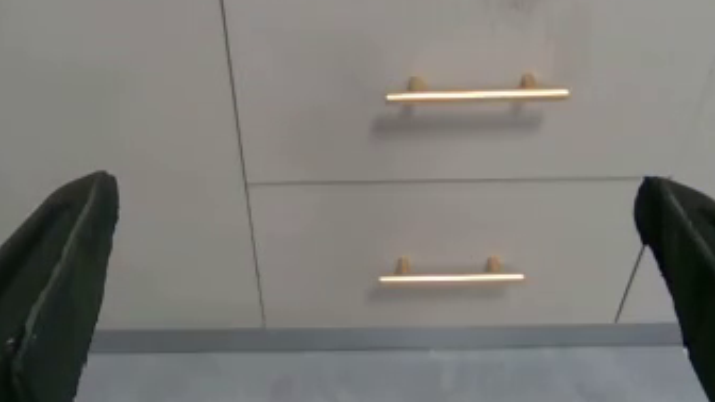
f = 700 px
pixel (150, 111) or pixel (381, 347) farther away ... pixel (381, 347)
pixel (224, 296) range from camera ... 31.0in
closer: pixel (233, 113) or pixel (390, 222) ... pixel (233, 113)
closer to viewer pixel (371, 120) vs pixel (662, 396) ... pixel (371, 120)
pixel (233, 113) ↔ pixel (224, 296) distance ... 9.9in
